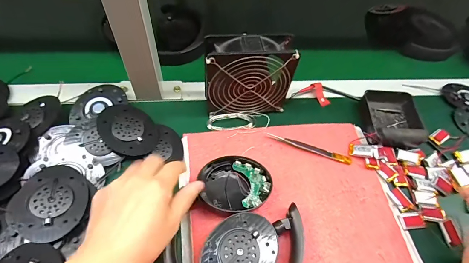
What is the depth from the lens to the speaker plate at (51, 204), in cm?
29.8
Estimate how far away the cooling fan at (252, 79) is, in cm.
37.9
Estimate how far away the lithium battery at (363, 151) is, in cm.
38.8
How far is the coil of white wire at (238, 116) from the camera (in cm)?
39.9
